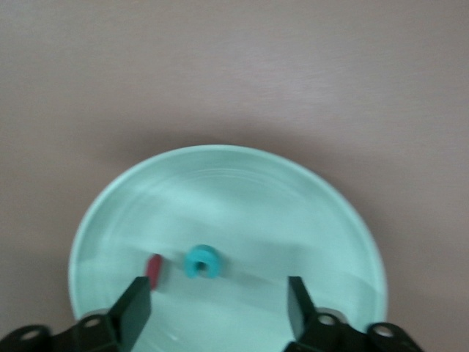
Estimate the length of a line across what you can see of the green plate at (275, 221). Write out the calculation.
Physical span: about 18.9 cm
Opposite edges: (72, 248), (376, 248)
Span in the image = 376 - 72 = 304 px
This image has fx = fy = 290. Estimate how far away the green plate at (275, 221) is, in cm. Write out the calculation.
Depth = focal length * physical span / span in the image = 290 * 18.9 / 304 = 18.0 cm
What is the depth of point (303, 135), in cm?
18.1
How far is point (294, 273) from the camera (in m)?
0.19
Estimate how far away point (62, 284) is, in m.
0.22
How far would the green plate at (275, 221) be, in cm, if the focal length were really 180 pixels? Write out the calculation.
Depth = focal length * physical span / span in the image = 180 * 18.9 / 304 = 11.2 cm
